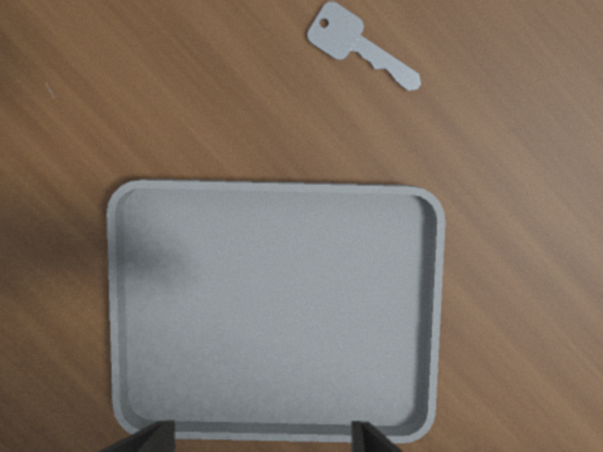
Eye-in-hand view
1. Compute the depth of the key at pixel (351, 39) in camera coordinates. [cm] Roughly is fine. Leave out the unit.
23
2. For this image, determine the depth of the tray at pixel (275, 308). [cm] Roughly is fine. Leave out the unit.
25
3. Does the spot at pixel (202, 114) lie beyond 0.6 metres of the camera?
No
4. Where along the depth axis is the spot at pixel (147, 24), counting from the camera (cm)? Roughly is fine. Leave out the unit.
24
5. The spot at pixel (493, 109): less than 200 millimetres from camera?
No
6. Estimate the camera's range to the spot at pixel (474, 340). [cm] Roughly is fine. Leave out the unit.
25
